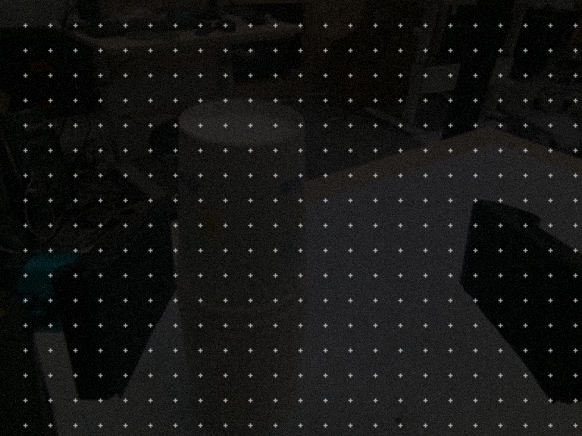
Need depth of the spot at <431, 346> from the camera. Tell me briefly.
The spot at <431, 346> is at a depth of 31 centimeters.
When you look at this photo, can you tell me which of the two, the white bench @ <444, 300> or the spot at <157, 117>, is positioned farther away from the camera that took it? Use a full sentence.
Seen from the camera, of the white bench @ <444, 300> and the spot at <157, 117> the further one is the spot at <157, 117>.
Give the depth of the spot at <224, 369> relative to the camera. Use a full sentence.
The spot at <224, 369> has a depth from the camera of 21 centimeters.
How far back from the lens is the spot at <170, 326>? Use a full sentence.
Looking through the camera, the spot at <170, 326> is about 31 centimeters away.
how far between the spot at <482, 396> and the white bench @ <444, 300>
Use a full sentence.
Between the spot at <482, 396> and the white bench @ <444, 300>, the distance is 9 centimeters.
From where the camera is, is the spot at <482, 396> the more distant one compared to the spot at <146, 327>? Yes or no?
yes
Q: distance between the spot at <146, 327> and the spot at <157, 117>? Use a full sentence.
The vector from the spot at <146, 327> to the spot at <157, 117> has a length of 259 centimeters.
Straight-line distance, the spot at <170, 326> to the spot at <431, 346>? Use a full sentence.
The distance of the spot at <170, 326> from the spot at <431, 346> is about 21 centimeters.
